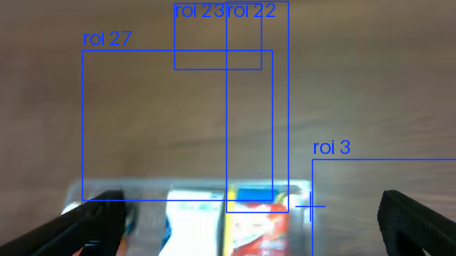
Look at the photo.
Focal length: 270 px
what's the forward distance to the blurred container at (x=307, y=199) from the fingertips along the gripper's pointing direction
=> 22.7 centimetres
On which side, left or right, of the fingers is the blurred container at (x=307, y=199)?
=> right
